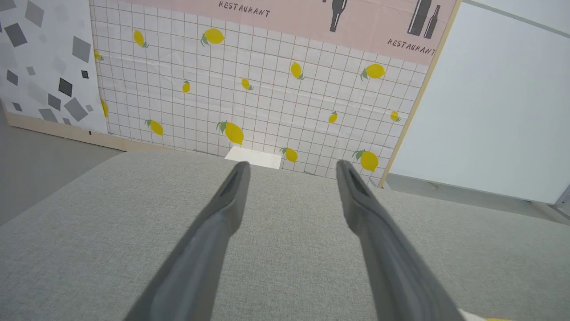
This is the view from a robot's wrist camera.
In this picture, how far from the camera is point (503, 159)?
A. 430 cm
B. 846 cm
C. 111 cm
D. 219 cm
C. 111 cm
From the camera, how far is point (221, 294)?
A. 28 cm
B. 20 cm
B. 20 cm
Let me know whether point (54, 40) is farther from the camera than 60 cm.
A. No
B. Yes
B. Yes
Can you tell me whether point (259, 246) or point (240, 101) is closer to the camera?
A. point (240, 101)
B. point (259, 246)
B. point (259, 246)
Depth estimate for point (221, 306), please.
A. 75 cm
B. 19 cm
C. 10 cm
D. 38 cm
B. 19 cm
